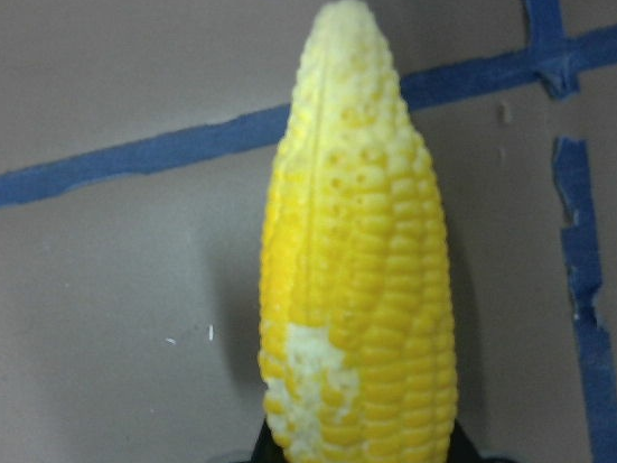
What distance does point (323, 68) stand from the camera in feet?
0.381

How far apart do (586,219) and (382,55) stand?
0.082 meters

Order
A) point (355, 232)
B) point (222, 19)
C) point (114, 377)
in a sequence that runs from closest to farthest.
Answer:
point (355, 232) → point (222, 19) → point (114, 377)

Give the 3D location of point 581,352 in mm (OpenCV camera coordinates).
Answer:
(84, 37, 158)

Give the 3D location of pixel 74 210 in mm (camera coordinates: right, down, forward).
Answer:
(-72, -7, 160)

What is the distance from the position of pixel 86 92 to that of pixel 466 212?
117 mm

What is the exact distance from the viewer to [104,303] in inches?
6.51

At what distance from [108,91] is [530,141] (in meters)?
0.123

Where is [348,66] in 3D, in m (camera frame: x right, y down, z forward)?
(0.009, -0.036, 0.114)

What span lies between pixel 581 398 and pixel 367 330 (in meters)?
0.095

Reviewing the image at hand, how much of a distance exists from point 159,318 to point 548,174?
12.5 centimetres

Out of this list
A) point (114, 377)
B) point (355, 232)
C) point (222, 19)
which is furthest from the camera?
point (114, 377)

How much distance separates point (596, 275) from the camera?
153 millimetres

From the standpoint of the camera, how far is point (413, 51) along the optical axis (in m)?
0.145

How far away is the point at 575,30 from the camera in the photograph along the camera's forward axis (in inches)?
5.57

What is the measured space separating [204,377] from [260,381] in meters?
0.018

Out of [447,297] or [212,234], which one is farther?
[212,234]

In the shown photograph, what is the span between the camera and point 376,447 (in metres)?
0.111

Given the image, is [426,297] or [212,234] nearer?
[426,297]

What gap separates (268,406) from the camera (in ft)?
0.394

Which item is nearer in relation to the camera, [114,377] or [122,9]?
[122,9]

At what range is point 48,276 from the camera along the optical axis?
0.165 m

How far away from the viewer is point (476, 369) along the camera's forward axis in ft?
0.528
